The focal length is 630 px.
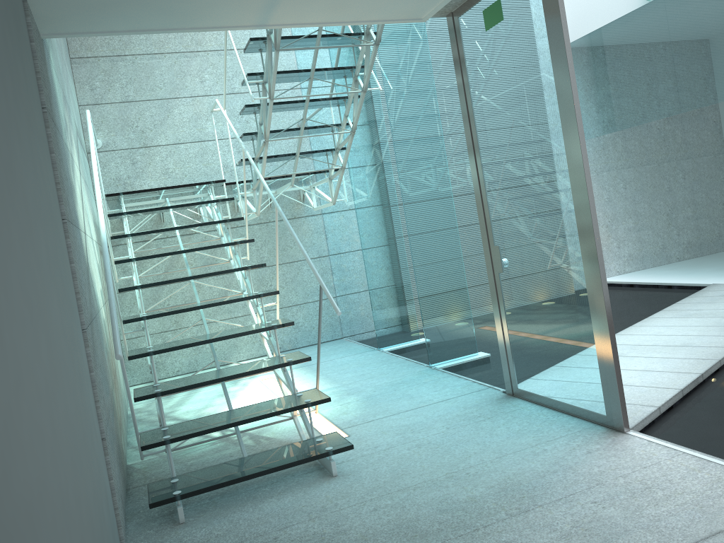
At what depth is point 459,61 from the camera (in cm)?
327

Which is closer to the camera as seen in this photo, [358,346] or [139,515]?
[139,515]

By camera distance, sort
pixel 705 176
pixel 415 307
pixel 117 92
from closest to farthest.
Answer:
pixel 415 307, pixel 117 92, pixel 705 176

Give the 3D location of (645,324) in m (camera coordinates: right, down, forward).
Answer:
(2.03, 0.54, 4.47)

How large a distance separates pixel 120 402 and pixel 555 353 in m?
2.48

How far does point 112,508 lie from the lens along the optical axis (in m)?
2.23

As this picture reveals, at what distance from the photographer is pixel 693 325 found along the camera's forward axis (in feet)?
13.8

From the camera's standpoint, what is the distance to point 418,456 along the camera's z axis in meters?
2.70

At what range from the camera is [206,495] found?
265cm

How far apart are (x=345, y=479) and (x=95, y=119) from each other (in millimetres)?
4079

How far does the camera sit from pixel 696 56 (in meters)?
5.46

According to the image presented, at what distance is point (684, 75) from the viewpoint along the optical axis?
220 inches

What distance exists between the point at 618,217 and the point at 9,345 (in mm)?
7199

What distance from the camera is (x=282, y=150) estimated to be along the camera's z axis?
5880 millimetres

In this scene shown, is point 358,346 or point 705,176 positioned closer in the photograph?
point 358,346

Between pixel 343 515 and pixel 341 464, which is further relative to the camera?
pixel 341 464

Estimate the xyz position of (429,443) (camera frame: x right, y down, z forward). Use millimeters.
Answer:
(304, 874, 2825)

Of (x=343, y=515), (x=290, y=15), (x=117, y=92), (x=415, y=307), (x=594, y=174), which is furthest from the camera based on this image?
(x=594, y=174)

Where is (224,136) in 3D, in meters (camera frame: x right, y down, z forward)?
(-1.25, -1.03, 5.70)

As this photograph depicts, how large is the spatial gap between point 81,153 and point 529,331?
10.7ft

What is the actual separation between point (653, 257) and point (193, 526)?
657 centimetres

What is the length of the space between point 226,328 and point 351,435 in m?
2.81

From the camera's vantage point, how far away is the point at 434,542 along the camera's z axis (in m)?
1.96
